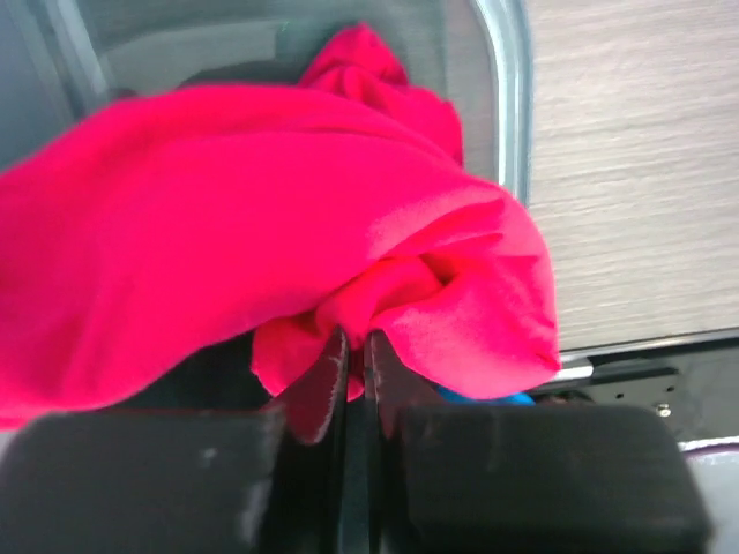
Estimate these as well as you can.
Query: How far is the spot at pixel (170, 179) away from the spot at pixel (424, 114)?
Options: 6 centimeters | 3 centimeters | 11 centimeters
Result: 11 centimeters
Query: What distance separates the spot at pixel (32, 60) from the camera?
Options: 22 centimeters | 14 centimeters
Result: 22 centimeters
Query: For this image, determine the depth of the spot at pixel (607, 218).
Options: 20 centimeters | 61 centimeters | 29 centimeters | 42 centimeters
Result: 29 centimeters
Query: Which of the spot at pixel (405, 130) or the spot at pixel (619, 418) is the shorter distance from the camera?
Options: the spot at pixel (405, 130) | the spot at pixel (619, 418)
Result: the spot at pixel (619, 418)
